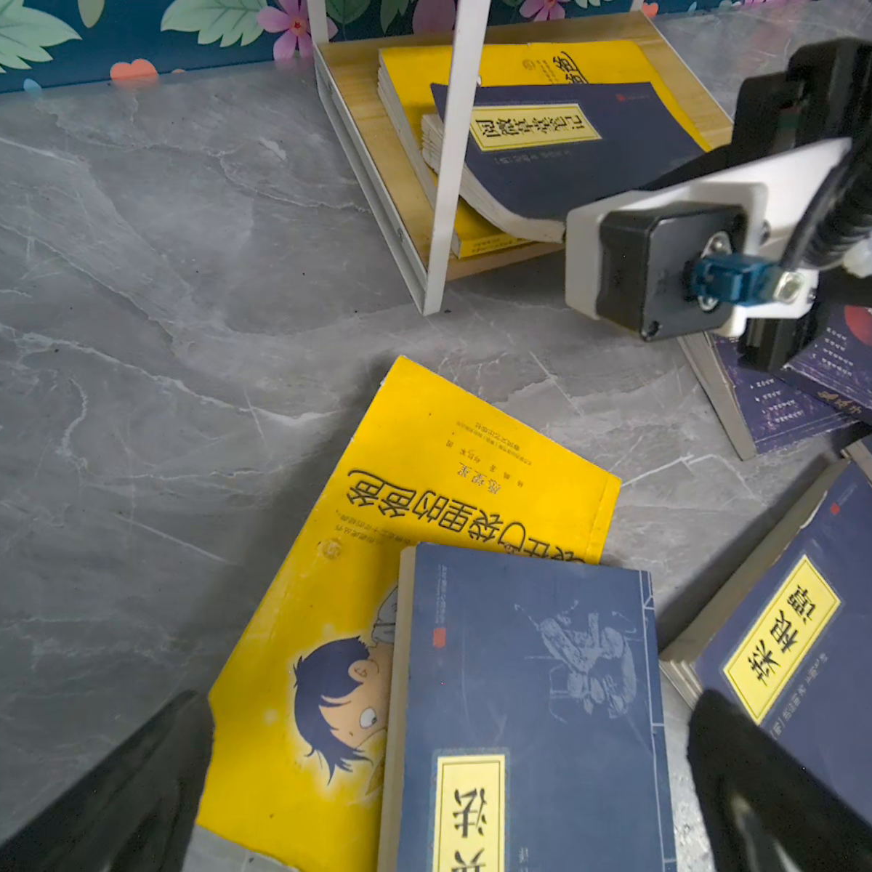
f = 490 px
If a curtain were drawn across the photo starting from the left edge, would the yellow title label at pixel x=803, y=607 be hidden before the centre is?
Answer:
No.
After spinning the image half a turn, is the yellow title label at pixel x=803, y=607 on the right-hand side?
Answer:
No.
Which side of the photo, top or bottom, should a crop start from so that the yellow title label at pixel x=803, y=607 disappears before the navy book at pixel x=527, y=776?
Answer:
Top.
Does a band rising from the image's bottom edge touch the navy book at pixel x=527, y=776 before it touches the yellow title label at pixel x=803, y=607?
Answer:
Yes.
